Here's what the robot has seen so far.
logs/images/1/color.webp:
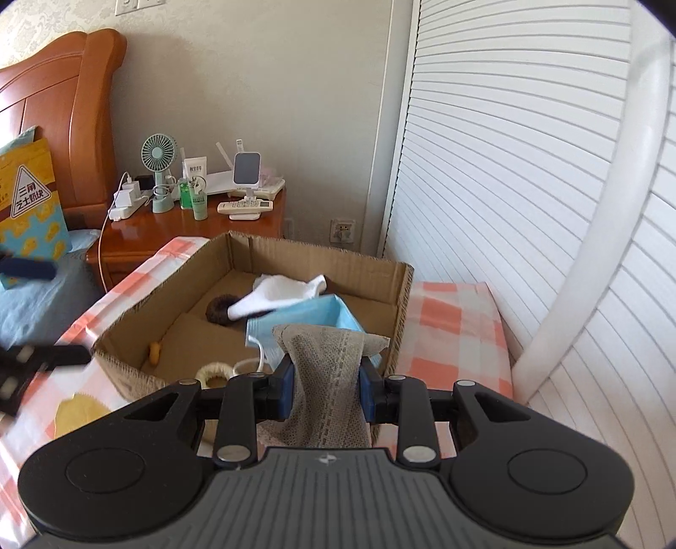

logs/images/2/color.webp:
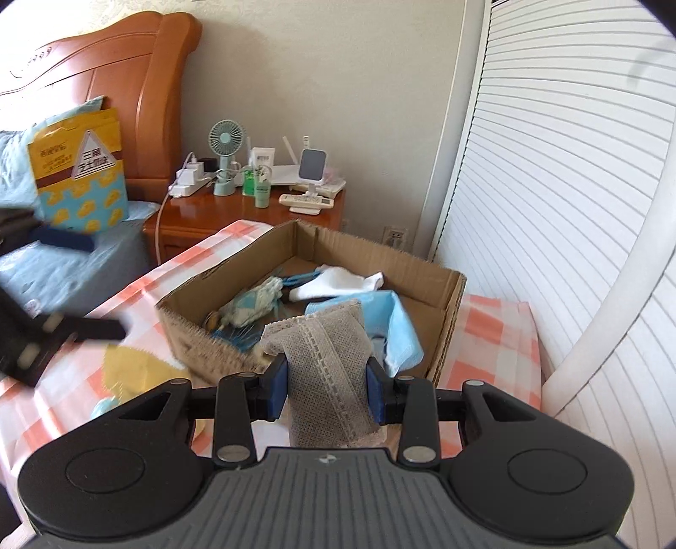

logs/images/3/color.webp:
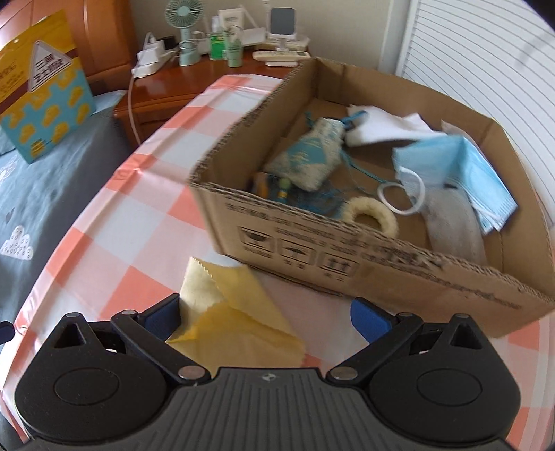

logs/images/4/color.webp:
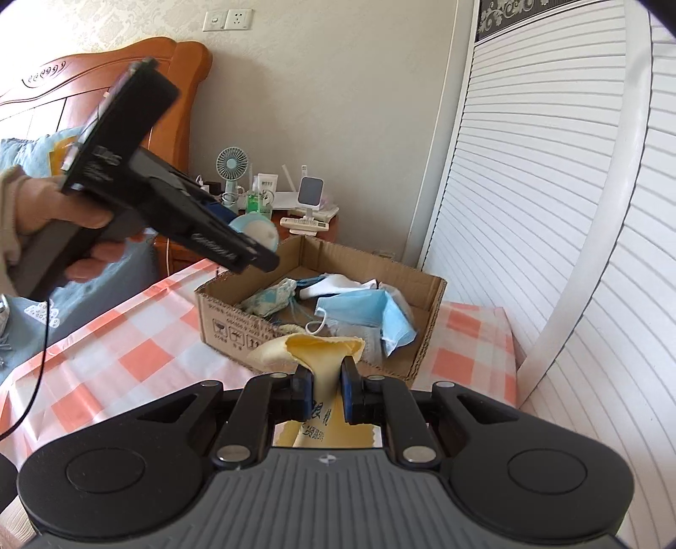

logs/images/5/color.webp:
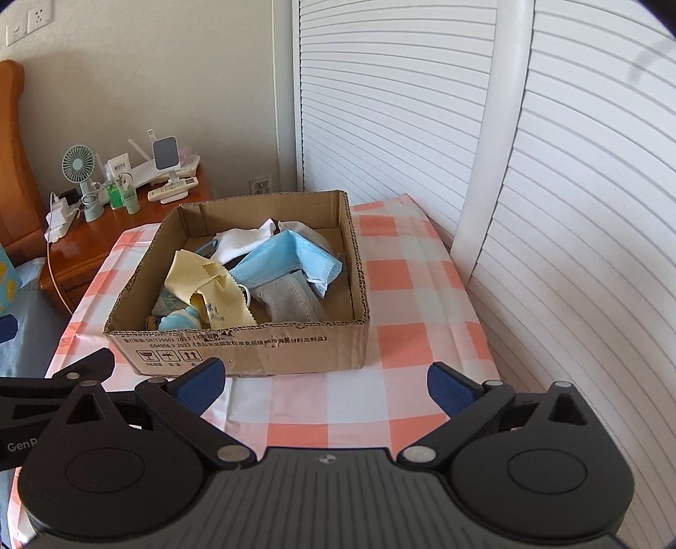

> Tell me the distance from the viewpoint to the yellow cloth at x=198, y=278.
about 34.4 cm
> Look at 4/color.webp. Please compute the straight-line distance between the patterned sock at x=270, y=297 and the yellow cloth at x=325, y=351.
about 28.1 cm
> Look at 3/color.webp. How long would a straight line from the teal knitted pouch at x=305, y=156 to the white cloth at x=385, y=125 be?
about 9.2 cm
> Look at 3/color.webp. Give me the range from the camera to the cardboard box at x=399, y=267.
about 11.9 cm
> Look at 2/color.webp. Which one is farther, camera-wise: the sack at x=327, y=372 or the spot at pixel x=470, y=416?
the sack at x=327, y=372
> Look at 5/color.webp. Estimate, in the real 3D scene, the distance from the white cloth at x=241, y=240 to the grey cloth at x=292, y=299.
about 12.0 cm
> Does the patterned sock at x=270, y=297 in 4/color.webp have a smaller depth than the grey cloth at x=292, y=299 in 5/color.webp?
no
